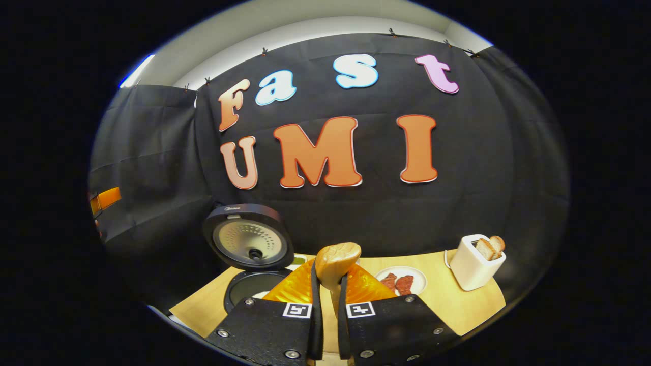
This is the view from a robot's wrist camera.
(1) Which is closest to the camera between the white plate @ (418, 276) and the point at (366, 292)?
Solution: The point at (366, 292)
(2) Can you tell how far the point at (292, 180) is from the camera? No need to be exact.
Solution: Approximately 28 in
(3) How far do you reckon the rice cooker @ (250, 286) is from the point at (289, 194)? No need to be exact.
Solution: Approximately 19 in
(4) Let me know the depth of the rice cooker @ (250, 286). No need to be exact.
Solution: Approximately 14 in
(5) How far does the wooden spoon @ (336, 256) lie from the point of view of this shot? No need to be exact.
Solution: Approximately 4 in
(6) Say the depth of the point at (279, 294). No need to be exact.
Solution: Approximately 3 in
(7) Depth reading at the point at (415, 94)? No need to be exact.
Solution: Approximately 19 in
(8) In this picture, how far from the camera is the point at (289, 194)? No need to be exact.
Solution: Approximately 29 in
